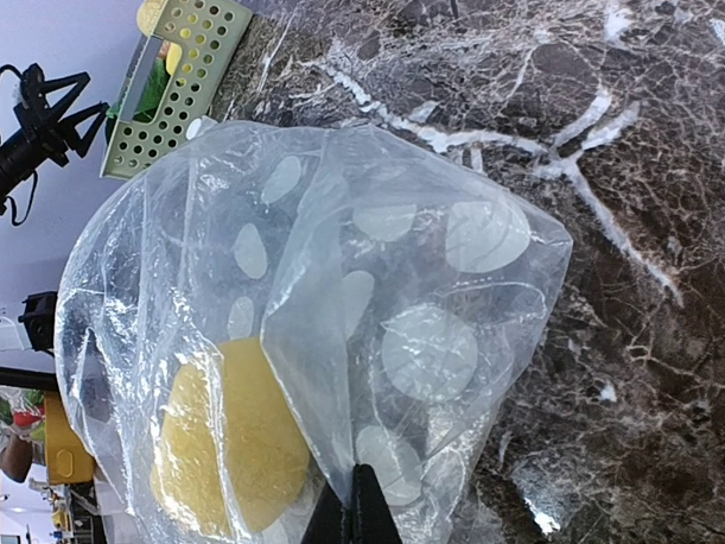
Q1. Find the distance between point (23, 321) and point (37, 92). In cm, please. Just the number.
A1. 31.8

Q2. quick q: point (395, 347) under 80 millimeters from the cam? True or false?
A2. False

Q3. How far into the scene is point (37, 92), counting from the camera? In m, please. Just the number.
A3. 0.338

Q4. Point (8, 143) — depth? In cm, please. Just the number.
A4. 34.9

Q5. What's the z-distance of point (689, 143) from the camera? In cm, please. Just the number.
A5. 7.0

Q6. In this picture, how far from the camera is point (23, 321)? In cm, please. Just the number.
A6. 43.8

